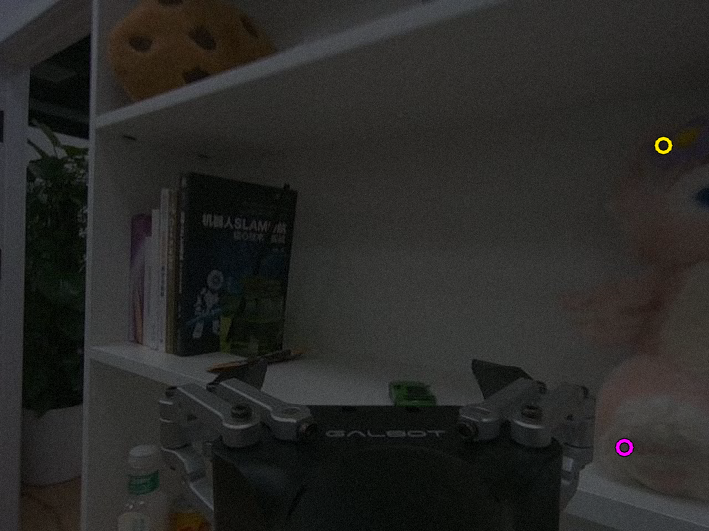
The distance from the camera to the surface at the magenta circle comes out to two hundred sixty-two millimetres.
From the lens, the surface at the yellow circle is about three hundred seventy-three millimetres away.
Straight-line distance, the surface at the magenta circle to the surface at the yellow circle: two hundred sixty-five millimetres.
